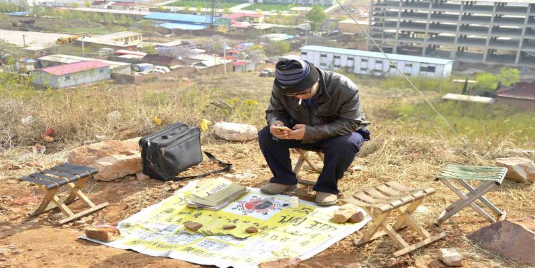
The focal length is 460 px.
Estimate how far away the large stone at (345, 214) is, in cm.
295.9
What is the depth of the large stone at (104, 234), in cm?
291.6
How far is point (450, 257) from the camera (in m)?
2.438
